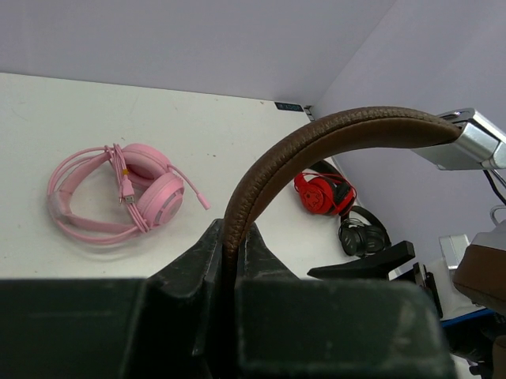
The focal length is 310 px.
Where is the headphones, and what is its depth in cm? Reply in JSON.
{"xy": [139, 165], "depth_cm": 53.9}
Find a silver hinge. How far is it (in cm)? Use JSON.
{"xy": [478, 149], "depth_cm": 12.1}
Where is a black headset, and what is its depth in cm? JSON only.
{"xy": [362, 240], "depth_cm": 71.5}
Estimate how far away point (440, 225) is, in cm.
75.4
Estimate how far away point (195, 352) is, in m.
0.061
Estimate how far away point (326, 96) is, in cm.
103.3
